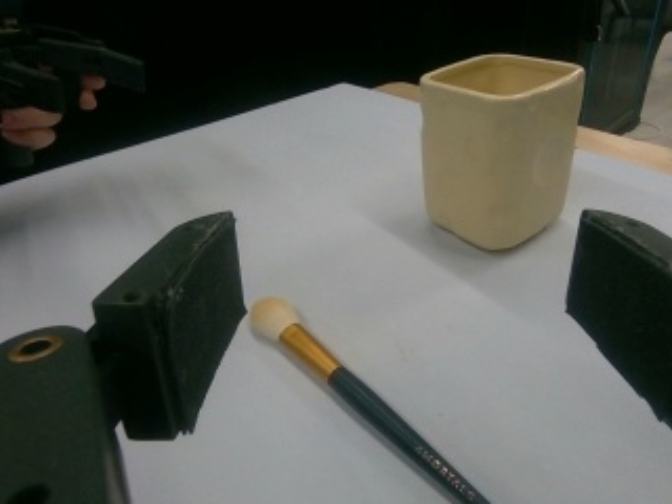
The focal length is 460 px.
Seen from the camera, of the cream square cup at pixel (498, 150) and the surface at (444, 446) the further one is the cream square cup at pixel (498, 150).
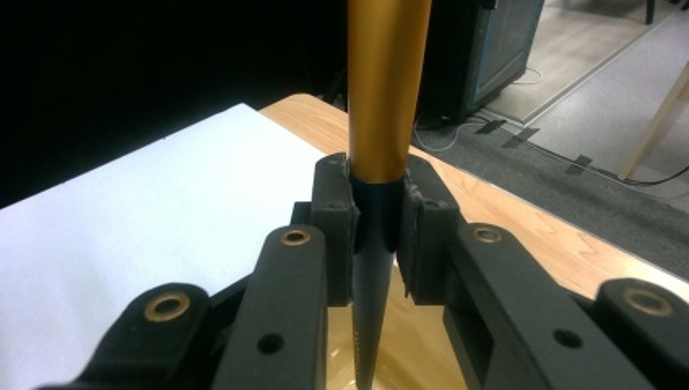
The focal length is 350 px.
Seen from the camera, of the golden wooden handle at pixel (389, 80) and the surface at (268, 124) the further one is the surface at (268, 124).
